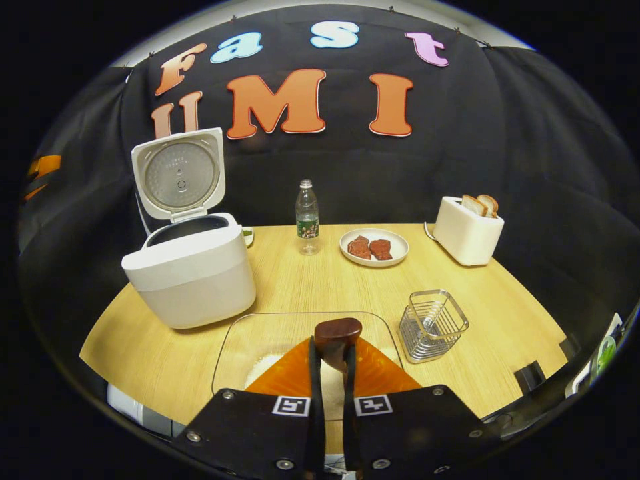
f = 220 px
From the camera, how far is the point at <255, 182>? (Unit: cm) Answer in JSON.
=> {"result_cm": 76.1}
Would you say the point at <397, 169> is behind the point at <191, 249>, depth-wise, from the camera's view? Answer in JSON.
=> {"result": true}
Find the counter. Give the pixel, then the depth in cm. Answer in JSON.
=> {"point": [328, 281], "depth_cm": 48.3}
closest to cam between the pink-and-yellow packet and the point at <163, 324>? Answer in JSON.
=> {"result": null}
